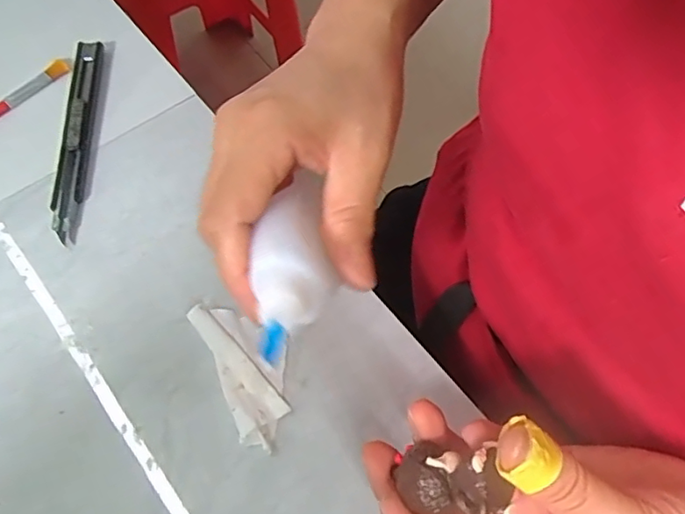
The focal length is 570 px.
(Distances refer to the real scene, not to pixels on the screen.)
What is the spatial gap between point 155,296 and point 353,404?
11.9 cm

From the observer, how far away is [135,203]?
328 mm

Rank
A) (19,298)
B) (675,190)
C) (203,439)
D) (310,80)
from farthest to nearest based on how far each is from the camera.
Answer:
(19,298) → (203,439) → (310,80) → (675,190)

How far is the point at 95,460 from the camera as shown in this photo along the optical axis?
26.6 centimetres

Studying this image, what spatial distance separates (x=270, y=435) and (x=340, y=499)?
0.044m

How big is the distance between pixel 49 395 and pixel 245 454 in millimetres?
101

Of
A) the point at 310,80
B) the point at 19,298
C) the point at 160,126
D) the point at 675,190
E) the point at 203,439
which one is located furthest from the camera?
the point at 160,126

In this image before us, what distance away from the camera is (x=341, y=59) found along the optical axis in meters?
0.229

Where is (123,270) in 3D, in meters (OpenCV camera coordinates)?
(-0.119, 0.007, 0.310)

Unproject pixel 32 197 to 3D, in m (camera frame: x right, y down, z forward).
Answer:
(-0.177, -0.034, 0.327)

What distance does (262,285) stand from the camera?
0.193 meters

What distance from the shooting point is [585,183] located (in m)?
0.210

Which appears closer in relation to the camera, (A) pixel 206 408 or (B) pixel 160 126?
(A) pixel 206 408

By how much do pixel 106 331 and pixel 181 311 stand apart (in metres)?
0.038

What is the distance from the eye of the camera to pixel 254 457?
0.889ft

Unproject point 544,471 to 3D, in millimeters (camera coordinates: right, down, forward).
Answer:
(65, 70, 186)

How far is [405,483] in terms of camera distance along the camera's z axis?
0.678 feet

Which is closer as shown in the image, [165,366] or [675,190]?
[675,190]

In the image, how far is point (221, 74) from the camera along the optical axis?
1.378 m

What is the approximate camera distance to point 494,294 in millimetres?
294

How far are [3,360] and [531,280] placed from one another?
262mm

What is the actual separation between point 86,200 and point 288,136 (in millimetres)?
171
